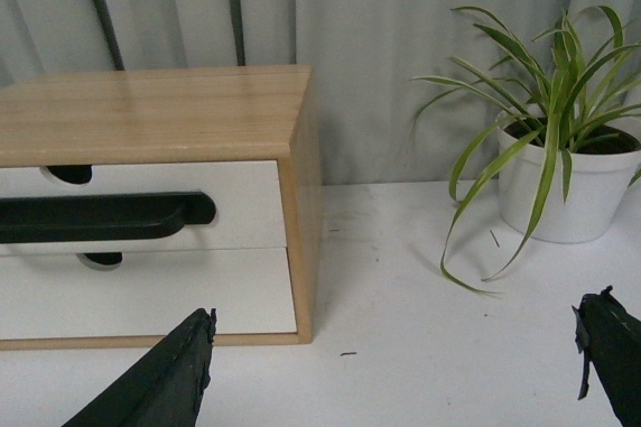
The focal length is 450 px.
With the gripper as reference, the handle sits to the left.
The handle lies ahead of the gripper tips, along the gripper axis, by 196 mm.
